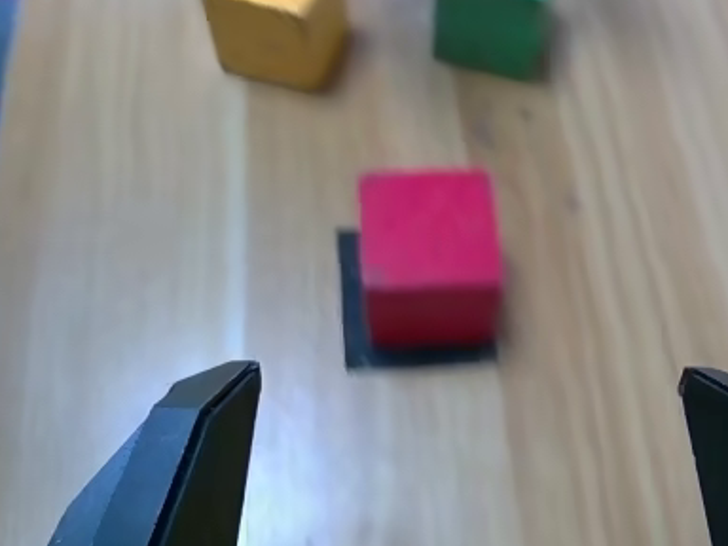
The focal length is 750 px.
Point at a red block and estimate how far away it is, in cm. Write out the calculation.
Pixel: (429, 236)
Edge pixels: (431, 171), (431, 345)
Size in the image = 345 − 171 = 174 px
Actual size ≈ 5.3 cm
Distance from the camera = focal length × actual size / size in the image = 750 × 5.3 / 174 = 22.8 cm
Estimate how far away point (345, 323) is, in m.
0.243
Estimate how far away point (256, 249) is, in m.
0.254
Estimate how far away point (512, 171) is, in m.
0.269
